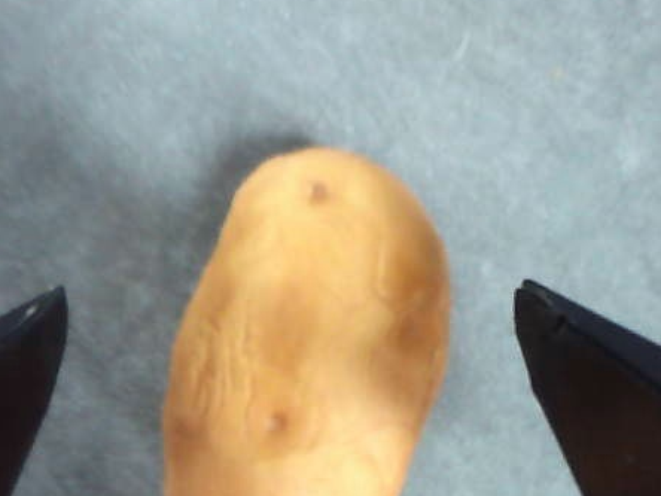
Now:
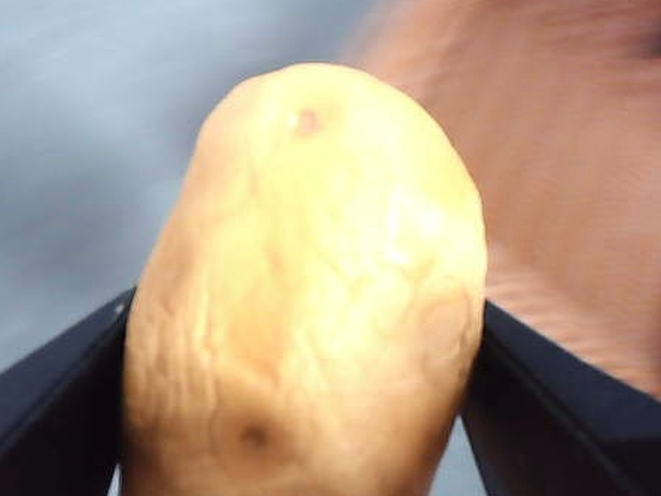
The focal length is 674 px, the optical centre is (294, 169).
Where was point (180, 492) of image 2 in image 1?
moved
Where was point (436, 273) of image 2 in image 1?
moved
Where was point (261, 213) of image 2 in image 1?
moved
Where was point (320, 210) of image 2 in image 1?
moved
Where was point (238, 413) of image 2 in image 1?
moved
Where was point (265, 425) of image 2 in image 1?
moved
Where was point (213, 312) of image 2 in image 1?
moved
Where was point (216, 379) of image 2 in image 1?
moved
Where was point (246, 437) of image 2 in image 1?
moved
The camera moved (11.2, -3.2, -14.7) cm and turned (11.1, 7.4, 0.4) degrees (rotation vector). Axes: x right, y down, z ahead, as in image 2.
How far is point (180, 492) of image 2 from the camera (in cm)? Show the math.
Same point in image 1: it moved, so can't triangulate
Estimated depth ≈ 8.8 cm
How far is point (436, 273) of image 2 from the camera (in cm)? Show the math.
Same point in image 1: it moved, so can't triangulate
Estimated depth ≈ 8.9 cm
